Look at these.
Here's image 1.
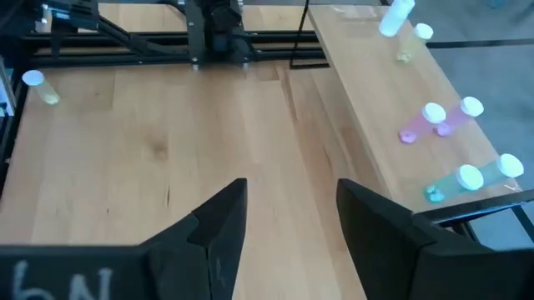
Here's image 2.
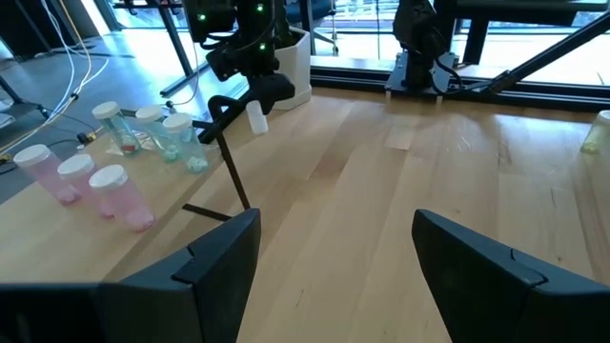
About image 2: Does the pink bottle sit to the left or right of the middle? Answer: Left
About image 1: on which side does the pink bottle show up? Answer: Right
